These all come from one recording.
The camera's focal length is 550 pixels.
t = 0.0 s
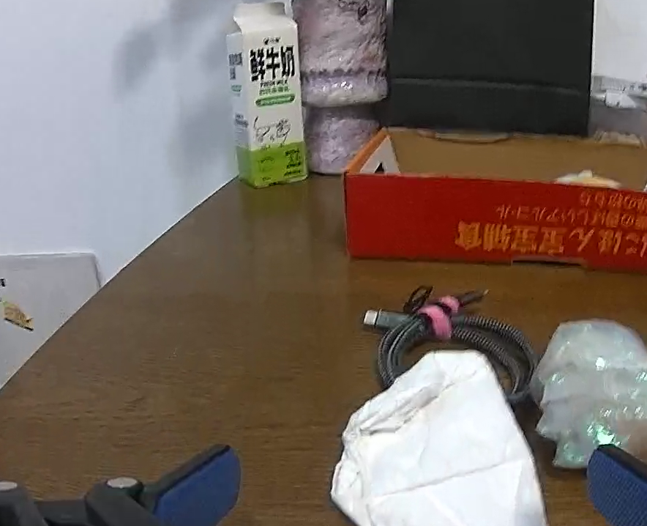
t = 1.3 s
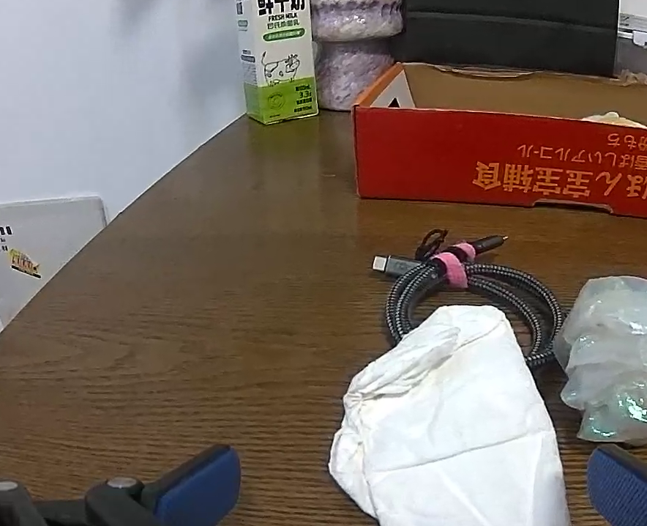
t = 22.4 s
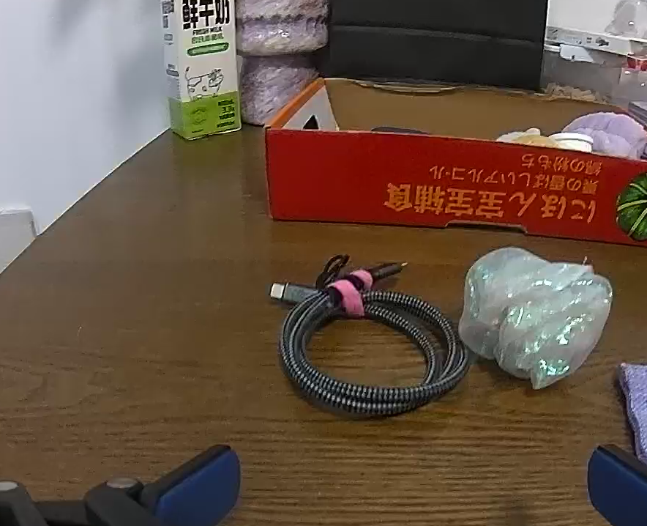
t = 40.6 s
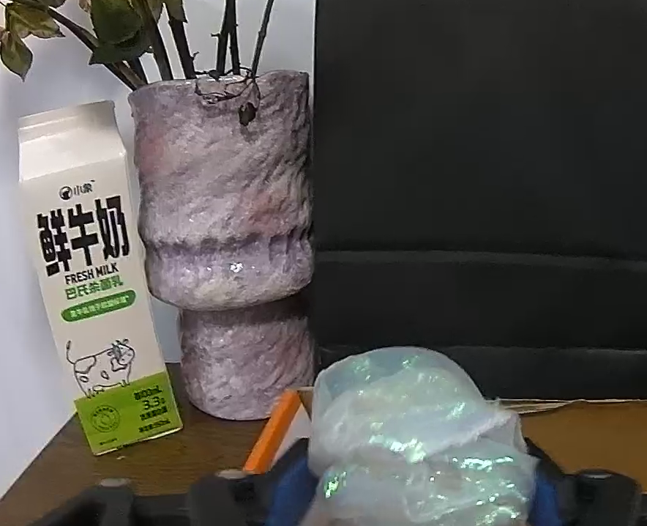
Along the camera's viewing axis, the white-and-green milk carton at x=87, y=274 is 33 centimeters out.
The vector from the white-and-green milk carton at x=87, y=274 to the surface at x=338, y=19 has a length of 22 centimeters.
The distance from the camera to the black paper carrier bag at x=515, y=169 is 30 centimeters.
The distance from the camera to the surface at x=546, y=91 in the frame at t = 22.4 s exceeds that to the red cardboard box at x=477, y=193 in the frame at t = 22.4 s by 25 centimeters.
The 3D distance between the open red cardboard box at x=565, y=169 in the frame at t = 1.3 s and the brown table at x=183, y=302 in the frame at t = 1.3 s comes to 27 centimeters.
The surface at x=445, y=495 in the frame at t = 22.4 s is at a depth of 19 centimeters.
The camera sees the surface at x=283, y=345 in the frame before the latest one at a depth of 25 centimeters.
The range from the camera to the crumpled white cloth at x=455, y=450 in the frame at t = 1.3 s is 18 centimeters.
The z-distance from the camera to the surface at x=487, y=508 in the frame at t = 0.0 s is 18 centimeters.
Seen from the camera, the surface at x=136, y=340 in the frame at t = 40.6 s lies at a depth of 35 centimeters.
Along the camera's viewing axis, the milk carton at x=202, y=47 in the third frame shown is 60 centimeters out.
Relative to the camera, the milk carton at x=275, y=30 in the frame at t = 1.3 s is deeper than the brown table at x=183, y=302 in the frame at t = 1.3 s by 29 centimeters.
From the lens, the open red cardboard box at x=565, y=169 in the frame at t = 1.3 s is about 36 centimeters away.
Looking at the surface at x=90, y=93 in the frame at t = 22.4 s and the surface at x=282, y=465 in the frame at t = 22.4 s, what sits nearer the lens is the surface at x=282, y=465 in the frame at t = 22.4 s.
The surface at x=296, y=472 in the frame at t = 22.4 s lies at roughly 21 centimeters from the camera.
